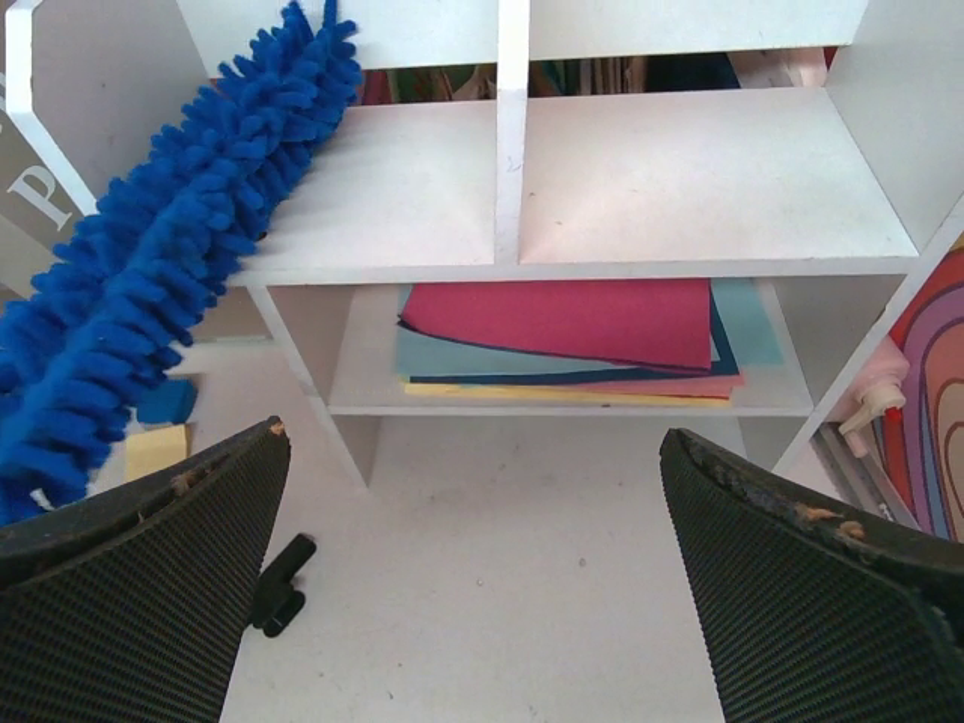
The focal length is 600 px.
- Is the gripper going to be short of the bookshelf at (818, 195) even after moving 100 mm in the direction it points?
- Yep
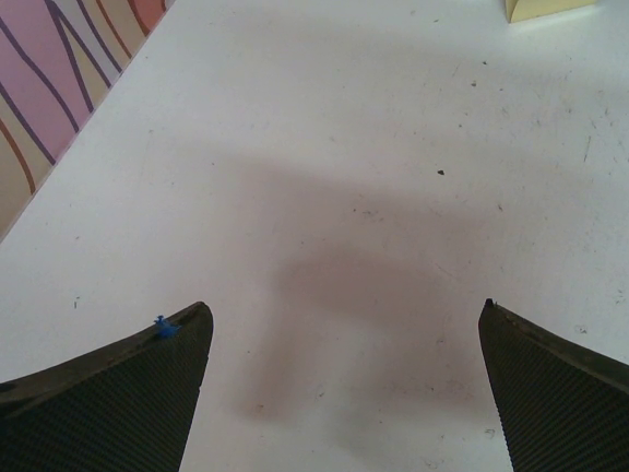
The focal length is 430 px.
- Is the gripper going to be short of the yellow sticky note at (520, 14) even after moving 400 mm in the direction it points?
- Nope
